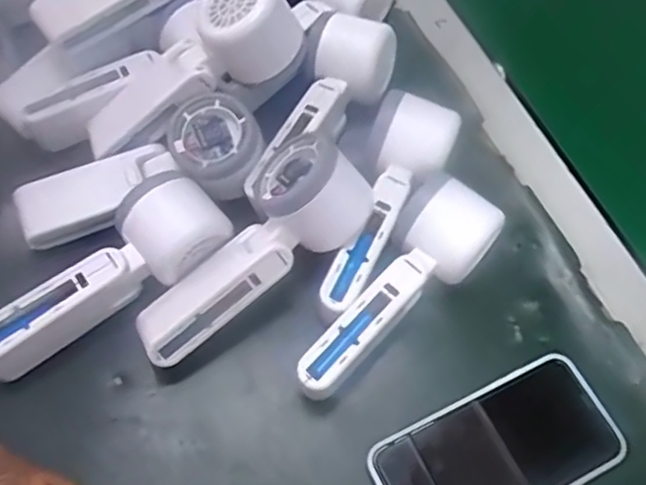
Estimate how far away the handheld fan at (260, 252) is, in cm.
39.1
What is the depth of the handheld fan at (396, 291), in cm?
40.4
